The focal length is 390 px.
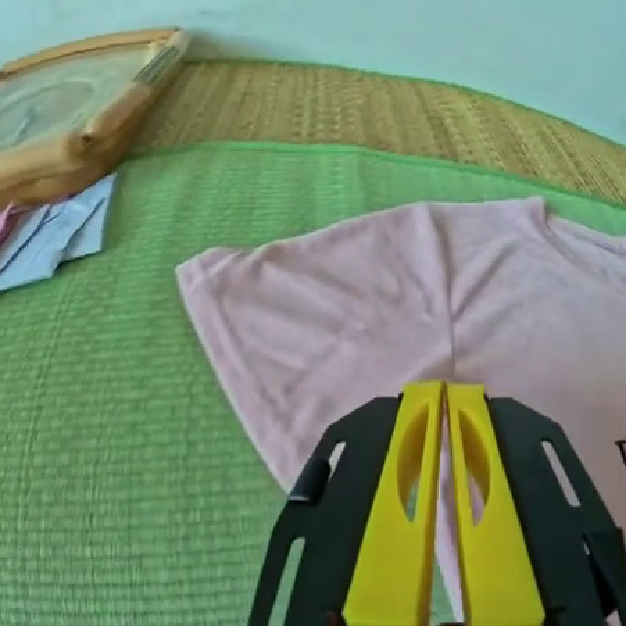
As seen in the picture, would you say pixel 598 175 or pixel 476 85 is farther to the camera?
pixel 476 85

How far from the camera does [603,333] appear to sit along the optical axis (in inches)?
12.31

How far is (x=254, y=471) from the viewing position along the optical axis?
235 millimetres

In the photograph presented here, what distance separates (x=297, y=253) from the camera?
341 millimetres

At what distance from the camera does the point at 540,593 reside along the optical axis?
0.048m

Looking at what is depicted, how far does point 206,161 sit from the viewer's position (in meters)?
0.437

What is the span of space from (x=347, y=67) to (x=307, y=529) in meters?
0.750

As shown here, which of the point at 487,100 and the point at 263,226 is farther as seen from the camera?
the point at 487,100

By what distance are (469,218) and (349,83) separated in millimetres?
357

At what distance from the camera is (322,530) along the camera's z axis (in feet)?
0.238

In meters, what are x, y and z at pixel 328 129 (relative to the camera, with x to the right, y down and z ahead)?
(0.007, -0.234, 0.490)

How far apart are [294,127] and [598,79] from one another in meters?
0.614

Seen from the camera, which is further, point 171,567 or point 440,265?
point 440,265

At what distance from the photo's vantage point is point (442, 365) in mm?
275

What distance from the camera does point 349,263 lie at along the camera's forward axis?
339 mm

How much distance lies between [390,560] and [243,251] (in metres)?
0.294

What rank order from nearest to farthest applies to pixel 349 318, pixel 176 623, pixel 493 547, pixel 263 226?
pixel 493 547
pixel 176 623
pixel 349 318
pixel 263 226

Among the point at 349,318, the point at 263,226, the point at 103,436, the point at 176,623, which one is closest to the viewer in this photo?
the point at 176,623

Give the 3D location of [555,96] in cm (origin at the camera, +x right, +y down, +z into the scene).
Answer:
(43.3, -46.5, 63.1)

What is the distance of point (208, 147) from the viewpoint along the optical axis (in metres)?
0.456

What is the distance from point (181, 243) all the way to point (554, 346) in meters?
0.346

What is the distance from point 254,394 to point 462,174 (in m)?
0.369

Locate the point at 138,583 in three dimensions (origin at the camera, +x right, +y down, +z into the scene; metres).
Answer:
(-0.117, 0.146, 0.192)
